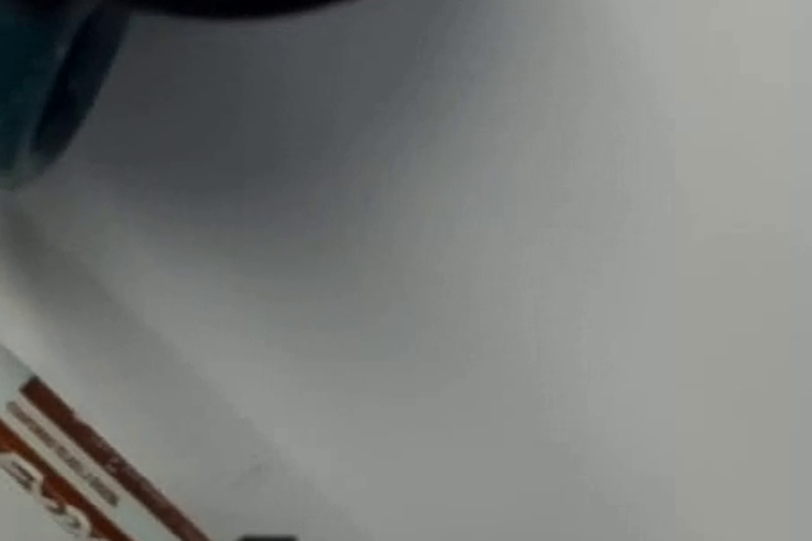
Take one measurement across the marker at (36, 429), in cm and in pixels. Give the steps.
Actual size ≈ 1.7 cm
Endpoints: (1, 469), (63, 401)
Size in the image = √((63 − 1)² + (469 − 401)²) = 92 px
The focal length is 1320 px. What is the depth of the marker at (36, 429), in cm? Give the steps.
Depth = focal length × actual size ÷ size in the image = 1320 × 1.7 ÷ 92 = 24.4 cm
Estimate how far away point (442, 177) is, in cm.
25.9
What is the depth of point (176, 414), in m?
0.267
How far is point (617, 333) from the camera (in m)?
0.270
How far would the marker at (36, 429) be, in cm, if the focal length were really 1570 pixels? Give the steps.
Depth = focal length × actual size ÷ size in the image = 1570 × 1.7 ÷ 92 = 29.0 cm
